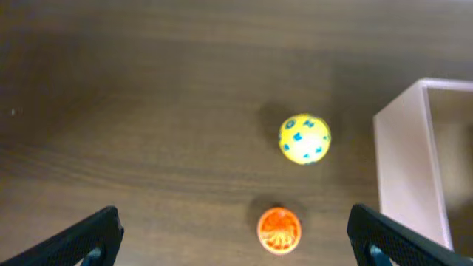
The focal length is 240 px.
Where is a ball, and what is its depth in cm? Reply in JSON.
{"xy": [304, 131], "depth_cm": 29.7}
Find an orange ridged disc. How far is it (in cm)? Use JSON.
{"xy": [279, 230], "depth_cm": 29.2}
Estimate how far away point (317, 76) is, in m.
0.403
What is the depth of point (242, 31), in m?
0.445
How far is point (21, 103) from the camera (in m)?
0.405
